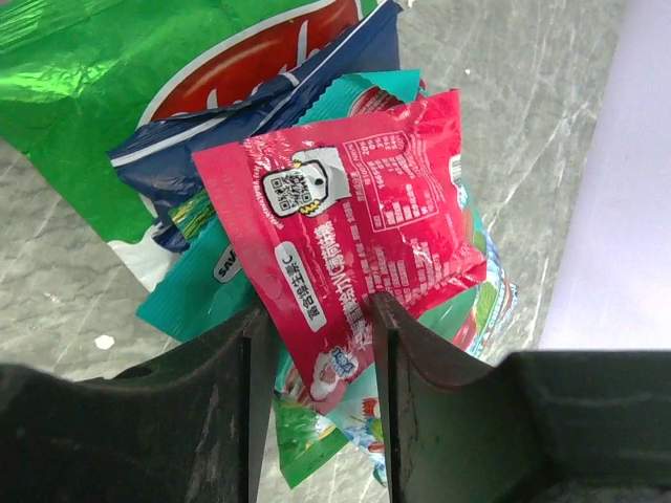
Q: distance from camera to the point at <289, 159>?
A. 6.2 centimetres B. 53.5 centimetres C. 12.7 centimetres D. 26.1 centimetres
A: C.
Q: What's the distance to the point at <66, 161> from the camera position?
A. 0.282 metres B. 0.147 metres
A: B.
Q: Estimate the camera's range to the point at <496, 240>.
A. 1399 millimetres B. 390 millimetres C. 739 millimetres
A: B.
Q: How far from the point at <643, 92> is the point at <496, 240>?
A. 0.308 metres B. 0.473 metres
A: A.
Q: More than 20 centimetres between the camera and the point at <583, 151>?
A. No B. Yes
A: B.
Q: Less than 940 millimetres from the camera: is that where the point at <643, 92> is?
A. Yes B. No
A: A.
